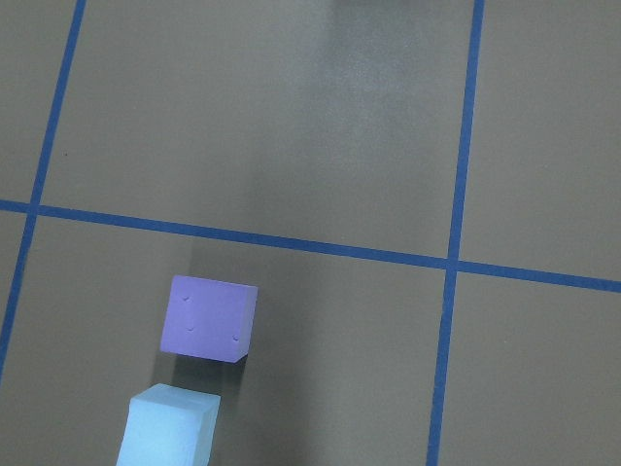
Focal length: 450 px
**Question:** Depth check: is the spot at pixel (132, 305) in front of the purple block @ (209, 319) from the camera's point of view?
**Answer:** no

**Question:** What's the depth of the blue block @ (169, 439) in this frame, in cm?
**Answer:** ~34.0 centimetres

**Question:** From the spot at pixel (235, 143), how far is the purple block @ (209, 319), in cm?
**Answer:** ~17.4 centimetres

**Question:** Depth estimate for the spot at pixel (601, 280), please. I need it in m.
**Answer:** ~0.404 metres

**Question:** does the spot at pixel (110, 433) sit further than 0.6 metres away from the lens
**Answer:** no

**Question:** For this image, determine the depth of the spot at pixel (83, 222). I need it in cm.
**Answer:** ~42.8 centimetres

